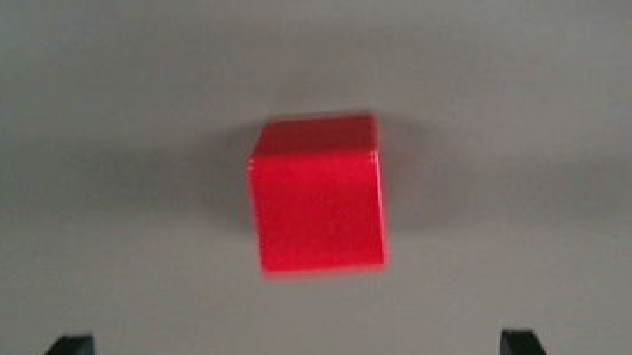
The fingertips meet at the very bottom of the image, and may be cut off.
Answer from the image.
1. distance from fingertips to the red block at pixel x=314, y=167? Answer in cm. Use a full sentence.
The gap from the gripper tips to the red block at pixel x=314, y=167 is around 9.5 centimeters.
